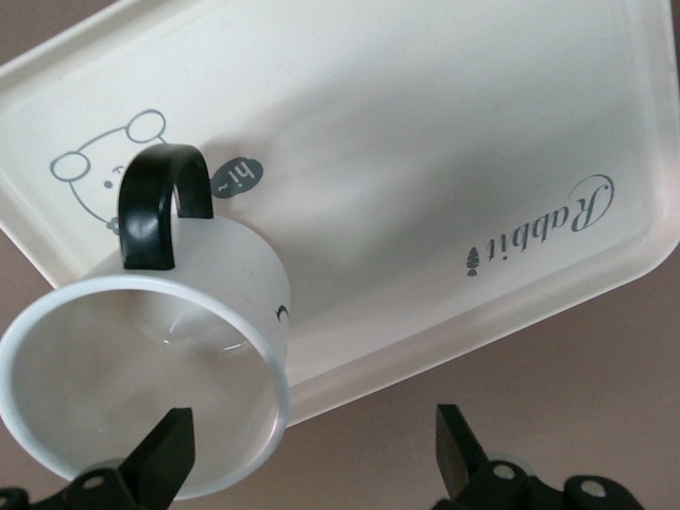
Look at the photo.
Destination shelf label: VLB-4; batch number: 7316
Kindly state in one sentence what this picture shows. The picture shows a white mug with a black handle beside a pale printed tray on a brownish surface, with black gripper fingers in the foreground.
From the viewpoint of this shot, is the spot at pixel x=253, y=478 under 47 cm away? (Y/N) Y.
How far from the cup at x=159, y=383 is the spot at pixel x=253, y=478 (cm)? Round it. About 12 cm, straight-line.
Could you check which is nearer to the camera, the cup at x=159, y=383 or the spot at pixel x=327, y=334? The closer one is the cup at x=159, y=383.
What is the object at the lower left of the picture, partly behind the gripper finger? A white mug with a black handle.
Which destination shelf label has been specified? The specified destination shelf label is VLB-4.
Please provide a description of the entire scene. A white mug with a black handle lies on its side, its open rim facing the viewer, and overlaps the edge of a pale rectangular tray. The tray bears a line drawing of an animal's face, a small speech bubble and the word "Rabbit", and it rests on a plain brownish surface. Two black gripper fingers are visible along the bottom of the view.
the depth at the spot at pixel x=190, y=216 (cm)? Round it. Roughly 19 cm from the viewpoint.
